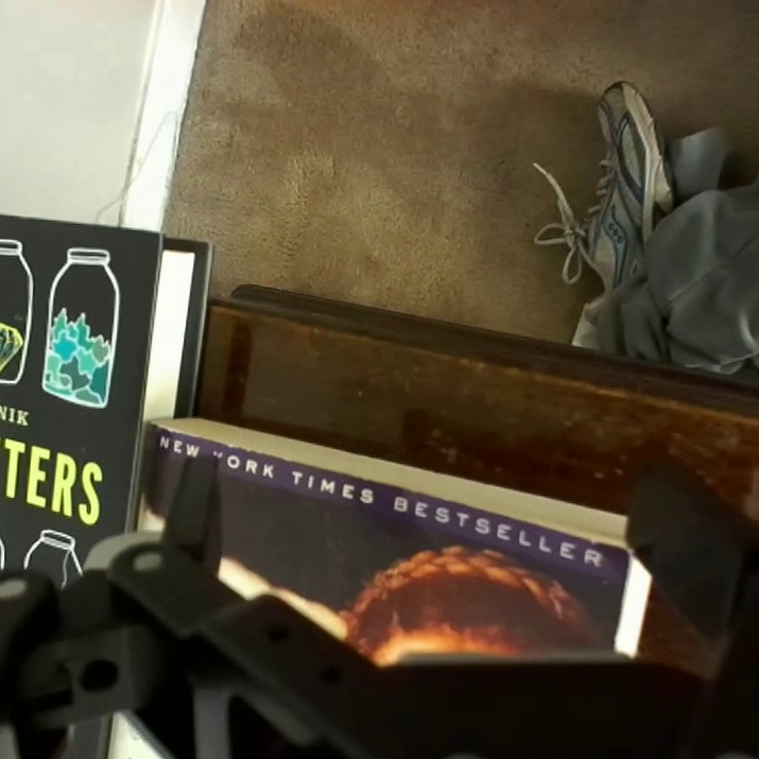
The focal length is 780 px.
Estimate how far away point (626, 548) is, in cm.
16.5
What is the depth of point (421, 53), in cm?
104.2
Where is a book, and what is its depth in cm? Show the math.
Position in the image: (435, 564)
Edge pixels: (142, 507), (641, 621)
Apparent size = √((641 − 142)² + (621 − 507)²) = 512 px
True size ≈ 13.1 cm
Depth = focal length × true size / apparent size = 780 × 13.1 / 512 = 20.0 cm
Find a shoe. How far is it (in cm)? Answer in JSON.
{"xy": [605, 237], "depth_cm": 86.8}
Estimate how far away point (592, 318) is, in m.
0.908
